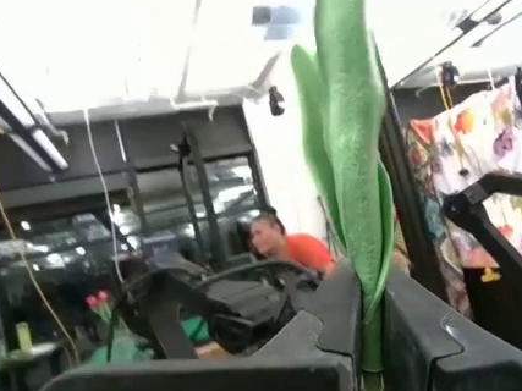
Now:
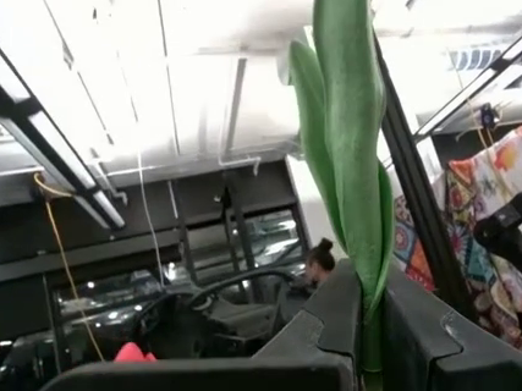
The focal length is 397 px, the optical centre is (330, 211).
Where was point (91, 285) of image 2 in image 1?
[26, 226]
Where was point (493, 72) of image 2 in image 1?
[460, 32]
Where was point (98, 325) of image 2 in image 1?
[37, 269]
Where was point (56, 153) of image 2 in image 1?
out of view
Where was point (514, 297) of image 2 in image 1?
[460, 253]
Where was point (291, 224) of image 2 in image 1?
[246, 171]
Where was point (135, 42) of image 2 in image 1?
out of view
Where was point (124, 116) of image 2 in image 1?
[63, 46]
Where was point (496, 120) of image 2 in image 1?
[456, 78]
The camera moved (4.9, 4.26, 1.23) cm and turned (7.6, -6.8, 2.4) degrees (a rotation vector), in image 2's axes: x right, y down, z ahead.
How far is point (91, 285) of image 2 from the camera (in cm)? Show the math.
Match in image 1: (26, 226)
Lens distortion: small
Corrected for the turn = (26, 226) rotated by (-7.6, 6.8, -2.4) degrees = (93, 287)
Parallax in x = 93 - 91 = 2 px, too small to triangulate
Estimated depth ~ 403.6 cm
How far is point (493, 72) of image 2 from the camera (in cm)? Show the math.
Match in image 1: (460, 32)
Lens distortion: small
Corrected for the turn = (460, 32) rotated by (-7.6, 6.8, -2.4) degrees = (500, 80)
Parallax in y = 80 - 72 = 8 px, too small to triangulate
Estimated depth ~ 288.9 cm
